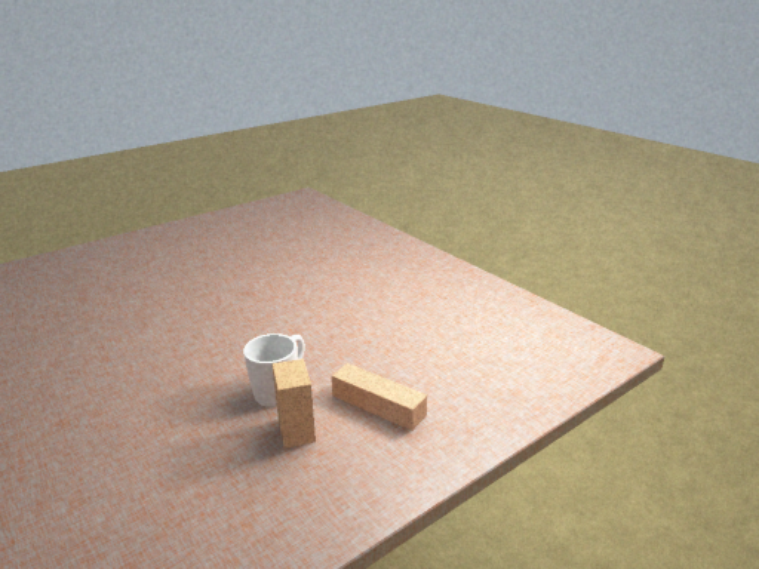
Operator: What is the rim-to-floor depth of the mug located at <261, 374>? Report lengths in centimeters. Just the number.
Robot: 8.1
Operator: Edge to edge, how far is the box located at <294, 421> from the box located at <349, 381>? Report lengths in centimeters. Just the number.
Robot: 5.4
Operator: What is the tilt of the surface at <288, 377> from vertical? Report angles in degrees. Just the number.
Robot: 90
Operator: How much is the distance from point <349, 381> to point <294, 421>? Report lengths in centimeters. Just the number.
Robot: 11.8
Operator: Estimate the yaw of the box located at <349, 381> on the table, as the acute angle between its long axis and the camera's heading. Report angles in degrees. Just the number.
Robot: 55
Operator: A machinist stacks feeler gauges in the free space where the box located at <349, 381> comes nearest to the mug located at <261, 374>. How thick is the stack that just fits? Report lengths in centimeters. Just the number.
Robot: 5.2
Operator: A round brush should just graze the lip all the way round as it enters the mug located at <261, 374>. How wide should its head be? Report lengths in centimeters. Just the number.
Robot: 7.2
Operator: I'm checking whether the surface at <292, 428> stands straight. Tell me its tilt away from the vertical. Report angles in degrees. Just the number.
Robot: 0
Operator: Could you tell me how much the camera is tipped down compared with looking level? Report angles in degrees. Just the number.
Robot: 28
